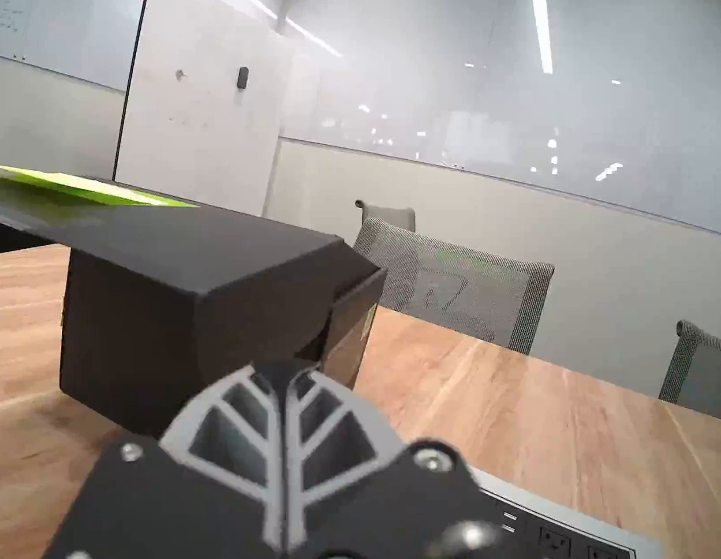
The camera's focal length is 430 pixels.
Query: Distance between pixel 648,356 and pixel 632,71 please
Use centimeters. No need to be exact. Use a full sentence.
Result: From pixel 648,356 to pixel 632,71 it is 147 centimetres.
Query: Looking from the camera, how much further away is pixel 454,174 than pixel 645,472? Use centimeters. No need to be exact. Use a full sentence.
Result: Pixel 454,174 sits deeper in the scene than pixel 645,472, by 209 centimetres.
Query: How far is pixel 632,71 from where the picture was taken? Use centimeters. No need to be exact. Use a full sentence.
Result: The image puts pixel 632,71 at a depth of 215 centimetres.
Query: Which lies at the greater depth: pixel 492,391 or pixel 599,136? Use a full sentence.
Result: Between pixel 492,391 and pixel 599,136, the one lying at greater depth is pixel 599,136.
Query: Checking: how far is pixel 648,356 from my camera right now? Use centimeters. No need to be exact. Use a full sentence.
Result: Looking through the camera, pixel 648,356 is about 225 centimetres away.
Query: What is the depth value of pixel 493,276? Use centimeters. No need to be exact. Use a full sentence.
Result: The estimated depth of pixel 493,276 from the camera is 98 centimetres.
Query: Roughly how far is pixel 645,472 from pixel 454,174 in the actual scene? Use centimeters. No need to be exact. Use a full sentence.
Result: In the real scene, pixel 645,472 and pixel 454,174 are separated by 226 centimetres, point to point.
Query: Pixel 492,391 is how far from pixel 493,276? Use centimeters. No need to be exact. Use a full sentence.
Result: distance from pixel 493,276 to pixel 492,391 is roughly 39 centimetres
